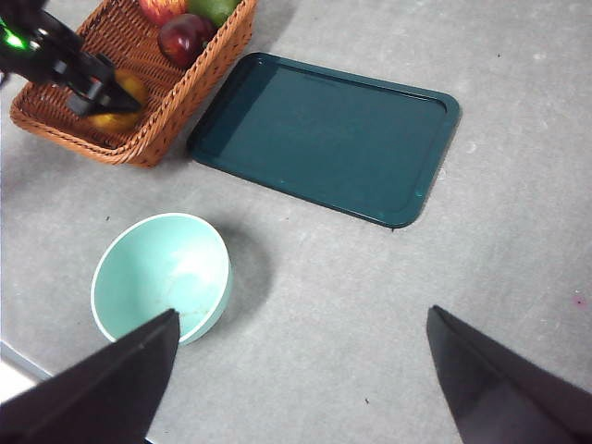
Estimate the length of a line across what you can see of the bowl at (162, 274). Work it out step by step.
True size ≈ 12.0 cm
Opposite edges: (94, 274), (231, 281)
Apparent size = √((231 - 94)² + (281 - 274)²) = 137 px
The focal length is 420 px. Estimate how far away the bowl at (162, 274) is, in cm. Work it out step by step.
Depth = focal length · true size / apparent size = 420 · 12.0 / 137 = 36.8 cm
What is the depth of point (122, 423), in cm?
9.2
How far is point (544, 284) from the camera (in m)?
0.35
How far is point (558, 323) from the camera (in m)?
0.33
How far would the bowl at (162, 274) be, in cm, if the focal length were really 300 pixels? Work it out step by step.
Depth = focal length · true size / apparent size = 300 · 12.0 / 137 = 26.3 cm
